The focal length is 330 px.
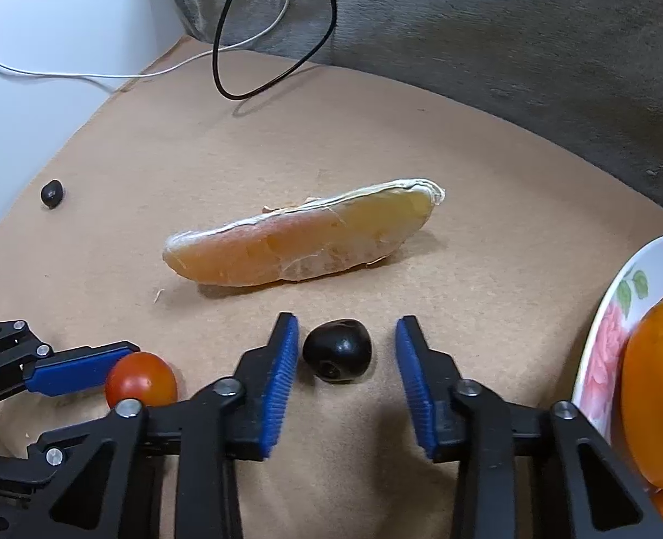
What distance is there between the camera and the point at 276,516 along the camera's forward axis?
98mm

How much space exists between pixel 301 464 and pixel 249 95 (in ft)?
0.763

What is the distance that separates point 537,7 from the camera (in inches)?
3.92

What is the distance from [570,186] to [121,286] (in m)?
0.251

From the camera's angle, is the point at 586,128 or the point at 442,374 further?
the point at 586,128

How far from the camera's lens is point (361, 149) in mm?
175

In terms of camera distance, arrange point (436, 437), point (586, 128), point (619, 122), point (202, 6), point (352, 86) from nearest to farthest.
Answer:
point (436, 437) < point (619, 122) < point (586, 128) < point (352, 86) < point (202, 6)

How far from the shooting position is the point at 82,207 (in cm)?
20.0

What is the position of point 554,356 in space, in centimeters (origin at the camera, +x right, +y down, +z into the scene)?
(8.8, 3.7, 10.8)

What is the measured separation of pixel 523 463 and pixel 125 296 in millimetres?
199

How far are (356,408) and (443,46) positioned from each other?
197 millimetres

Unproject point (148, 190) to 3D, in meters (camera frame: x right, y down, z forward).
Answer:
(-0.121, -0.049, 0.191)

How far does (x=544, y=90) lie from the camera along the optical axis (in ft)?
0.447

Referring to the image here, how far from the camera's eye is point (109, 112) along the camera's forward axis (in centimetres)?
26.7

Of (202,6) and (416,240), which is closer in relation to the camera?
(416,240)

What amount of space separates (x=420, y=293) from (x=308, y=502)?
0.093 m

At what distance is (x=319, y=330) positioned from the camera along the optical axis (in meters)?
0.114

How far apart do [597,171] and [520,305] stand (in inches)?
4.23

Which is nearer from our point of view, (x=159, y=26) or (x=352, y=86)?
(x=352, y=86)

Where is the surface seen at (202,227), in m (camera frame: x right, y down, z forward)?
(-0.069, -0.022, 0.168)

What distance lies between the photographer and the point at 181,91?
9.82 inches

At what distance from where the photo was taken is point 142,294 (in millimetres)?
154

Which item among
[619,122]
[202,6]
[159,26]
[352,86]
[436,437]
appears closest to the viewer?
[436,437]
